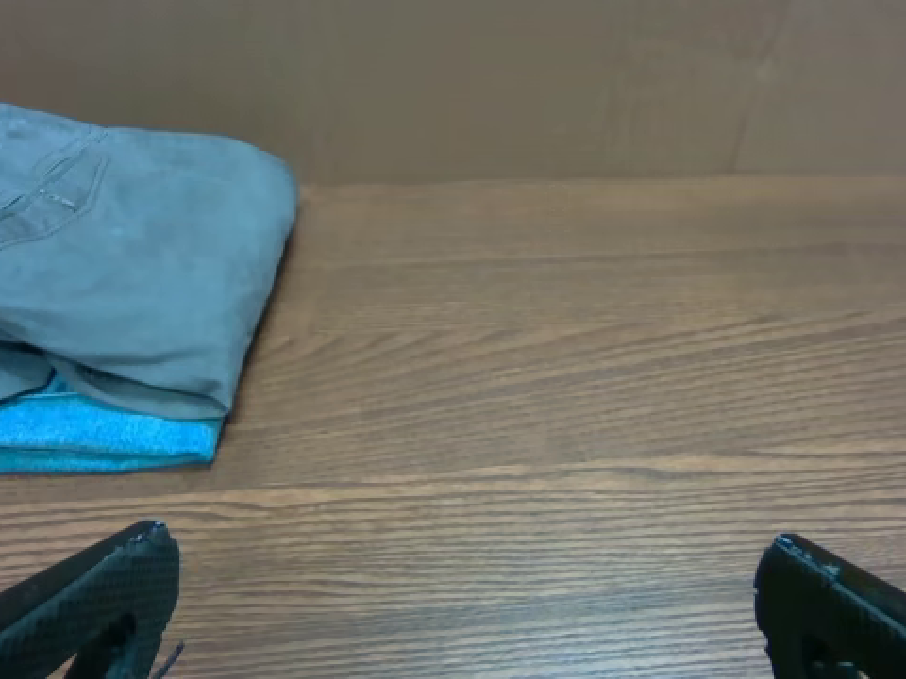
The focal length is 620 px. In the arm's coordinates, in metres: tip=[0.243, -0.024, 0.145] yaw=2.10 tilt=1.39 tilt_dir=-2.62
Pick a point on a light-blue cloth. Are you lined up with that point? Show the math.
Light-blue cloth: pixel (48, 432)
Going straight down, the gripper lands: below the picture
Offset right in the picture ≈ -0.196 m
Offset up in the picture ≈ 0.148 m
Picture right, in the arm's axes = (cos(yaw), sin(yaw)) = (cos(2.10), sin(2.10)) = (-0.505, 0.863)
Picture up, in the arm's axes = (-sin(yaw), cos(yaw)) = (-0.863, -0.505)
Move = offset right · picture right + offset up · picture up = -0.196 · (-0.505, 0.863) + 0.148 · (-0.863, -0.505) = (-0.029, -0.244) m
Goal = tip + move = (0.243, -0.024) + (-0.029, -0.244) = (0.214, -0.268) m
Distance to move = √((-0.029)² + (-0.244)²) = 0.246 m
Lined up (within 0.02 m)? 0.246 ≥ 0.02, so no
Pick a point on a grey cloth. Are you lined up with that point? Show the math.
Grey cloth: pixel (78, 238)
Going straight down, the gripper lands: below the picture
Offset right in the picture ≈ -0.214 m
Offset up in the picture ≈ 0.243 m
Picture right, in the arm's axes = (cos(yaw), sin(yaw)) = (cos(2.10), sin(2.10)) = (-0.505, 0.863)
Picture up, in the arm's axes = (-sin(yaw), cos(yaw)) = (-0.863, -0.505)
Move = offset right · picture right + offset up · picture up = -0.214 · (-0.505, 0.863) + 0.243 · (-0.863, -0.505) = (-0.102, -0.307) m
Goal = tip + move = (0.243, -0.024) + (-0.102, -0.307) = (0.141, -0.331) m
Distance to move = √((-0.102)² + (-0.307)²) = 0.324 m
Lined up (within 0.02 m)? 0.324 ≥ 0.02, so no
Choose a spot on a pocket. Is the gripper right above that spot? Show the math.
Pocket: pixel (44, 210)
Going straight down, the gripper lands: below the picture
Offset right in the picture ≈ -0.238 m
Offset up in the picture ≈ 0.260 m
Picture right, in the arm's axes = (cos(yaw), sin(yaw)) = (cos(2.10), sin(2.10)) = (-0.505, 0.863)
Picture up, in the arm's axes = (-sin(yaw), cos(yaw)) = (-0.863, -0.505)
Move = offset right · picture right + offset up · picture up = -0.238 · (-0.505, 0.863) + 0.260 · (-0.863, -0.505) = (-0.104, -0.337) m
Goal = tip + move = (0.243, -0.024) + (-0.104, -0.337) = (0.139, -0.361) m
Distance to move = √((-0.104)² + (-0.337)²) = 0.353 m
Lined up (within 0.02 m)? 0.353 ≥ 0.02, so no
